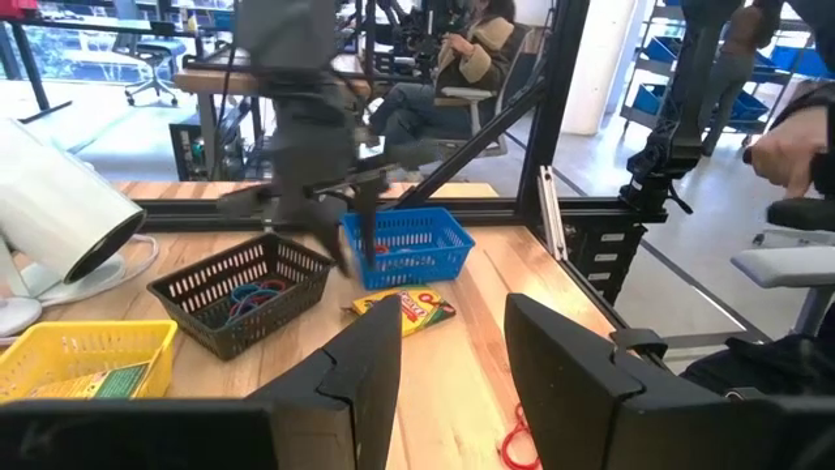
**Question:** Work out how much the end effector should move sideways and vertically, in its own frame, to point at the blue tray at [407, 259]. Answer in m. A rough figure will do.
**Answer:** 0.03 m left / 0.14 m down

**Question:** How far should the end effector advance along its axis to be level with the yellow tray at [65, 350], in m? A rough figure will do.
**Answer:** about 0.20 m

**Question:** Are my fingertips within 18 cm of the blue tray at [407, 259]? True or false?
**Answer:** false

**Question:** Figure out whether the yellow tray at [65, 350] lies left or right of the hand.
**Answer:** left

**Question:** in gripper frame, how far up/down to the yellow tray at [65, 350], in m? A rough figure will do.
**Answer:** 0.15 m down

